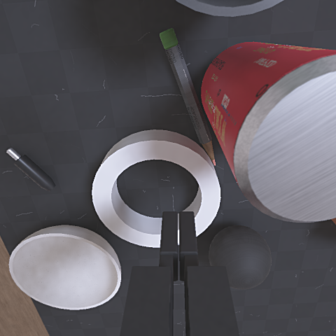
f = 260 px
Distance, the bowl located at x=67, y=267 to the plug located at x=32, y=170?
Answer: 124 millimeters.
Depth to the pencil located at x=187, y=90, please.
Answer: 189 millimeters.
Assess if the plug located at x=32, y=170 is at a larger distance from the camera than the can located at x=304, y=127.
Answer: Yes.
